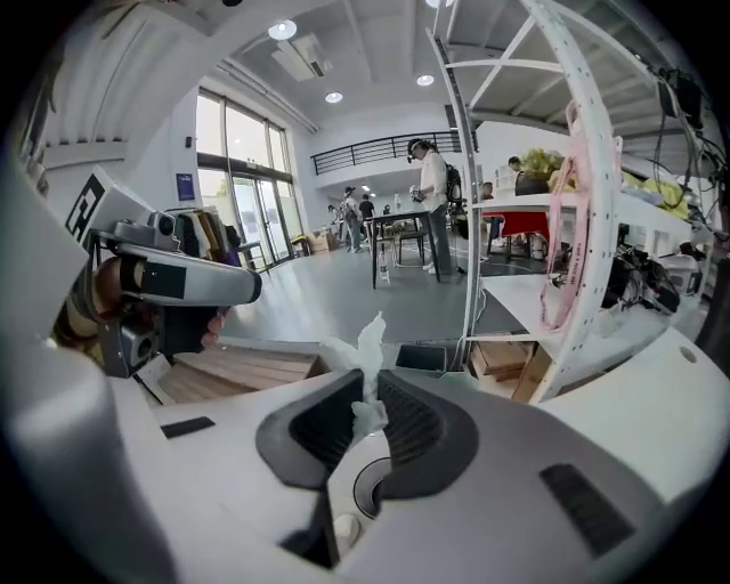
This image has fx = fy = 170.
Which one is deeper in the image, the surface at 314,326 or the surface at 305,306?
surface at 305,306
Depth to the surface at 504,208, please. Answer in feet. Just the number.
1.9
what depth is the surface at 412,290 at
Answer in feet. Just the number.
5.4
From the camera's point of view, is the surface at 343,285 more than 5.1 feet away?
yes
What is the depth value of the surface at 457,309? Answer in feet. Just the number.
3.9
